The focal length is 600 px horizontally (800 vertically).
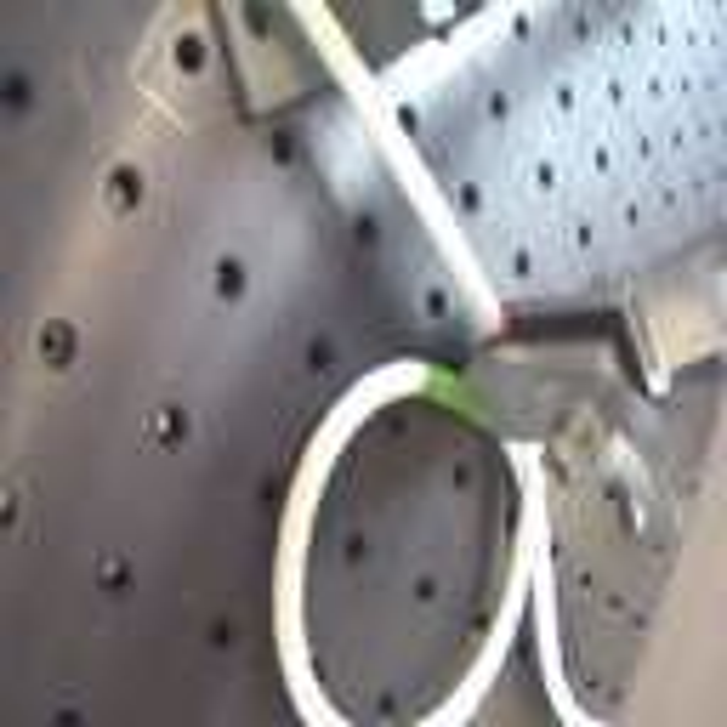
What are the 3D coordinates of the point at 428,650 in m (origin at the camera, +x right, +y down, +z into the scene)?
(0.016, 0.056, 0.150)

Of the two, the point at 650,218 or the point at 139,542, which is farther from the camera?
the point at 650,218

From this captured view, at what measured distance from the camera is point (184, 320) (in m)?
0.11

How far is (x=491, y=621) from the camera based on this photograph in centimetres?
16.3

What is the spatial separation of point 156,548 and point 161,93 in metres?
0.07

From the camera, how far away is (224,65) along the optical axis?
11.0cm

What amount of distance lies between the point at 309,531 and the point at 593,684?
0.14m

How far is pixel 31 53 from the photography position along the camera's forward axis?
88 millimetres

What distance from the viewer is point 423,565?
147 millimetres

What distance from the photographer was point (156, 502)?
0.11 m

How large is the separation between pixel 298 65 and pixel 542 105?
0.09 m

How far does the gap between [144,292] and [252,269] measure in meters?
0.02

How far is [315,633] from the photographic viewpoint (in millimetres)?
129

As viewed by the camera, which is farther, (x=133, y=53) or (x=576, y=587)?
(x=576, y=587)

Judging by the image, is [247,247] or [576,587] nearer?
[247,247]

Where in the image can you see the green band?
(451, 383)

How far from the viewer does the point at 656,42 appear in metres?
0.22

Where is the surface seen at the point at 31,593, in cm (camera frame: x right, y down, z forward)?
(-6.0, 3.0, 9.2)
